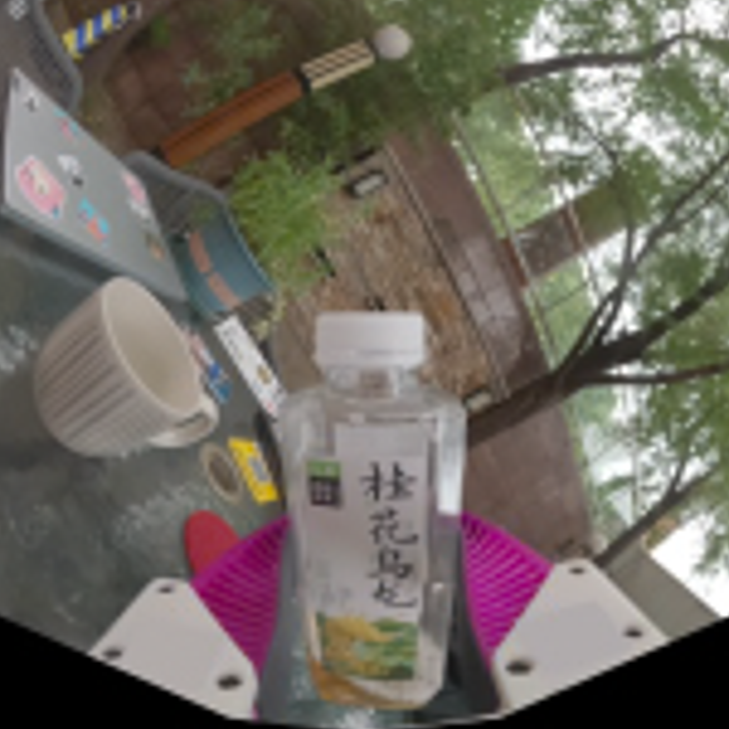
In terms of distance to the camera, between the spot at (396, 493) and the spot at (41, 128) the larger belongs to the spot at (41, 128).
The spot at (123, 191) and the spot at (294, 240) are 9.7 inches apart.
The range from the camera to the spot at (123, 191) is 17.4 inches.
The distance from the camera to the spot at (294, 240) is 22.3 inches.
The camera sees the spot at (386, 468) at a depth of 4.4 inches.
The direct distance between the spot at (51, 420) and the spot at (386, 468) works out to 7.9 inches.
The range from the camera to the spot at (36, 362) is 8.0 inches.
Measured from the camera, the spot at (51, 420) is 7.5 inches away.
